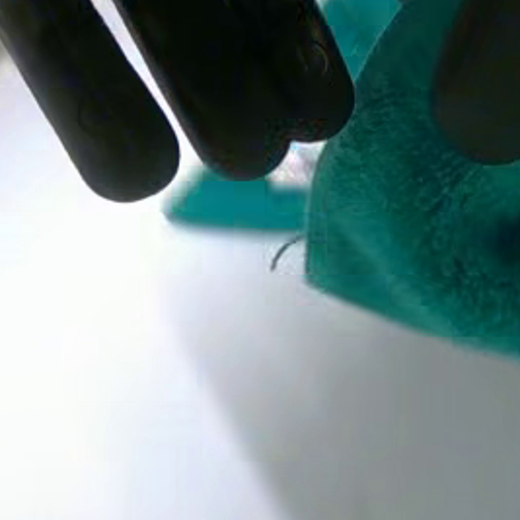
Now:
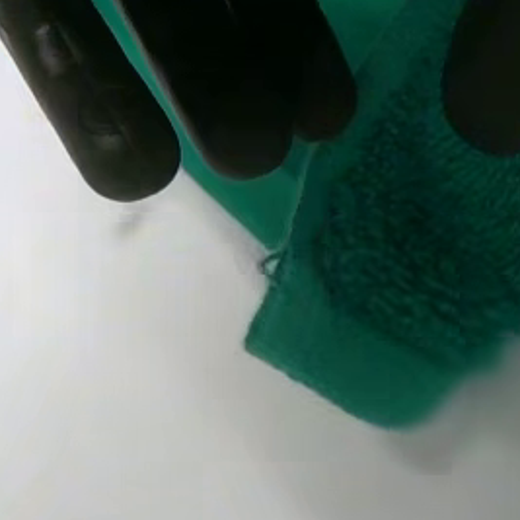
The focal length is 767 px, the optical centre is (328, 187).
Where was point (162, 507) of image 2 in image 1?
out of view
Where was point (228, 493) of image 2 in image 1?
out of view
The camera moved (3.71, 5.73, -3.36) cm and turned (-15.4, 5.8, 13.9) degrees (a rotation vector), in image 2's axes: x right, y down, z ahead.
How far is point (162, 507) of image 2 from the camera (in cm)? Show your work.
Match in image 1: out of view, so can't triangulate
Estimated depth ≈ 23.4 cm
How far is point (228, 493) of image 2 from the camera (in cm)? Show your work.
Match in image 1: out of view, so can't triangulate
Estimated depth ≈ 22.4 cm
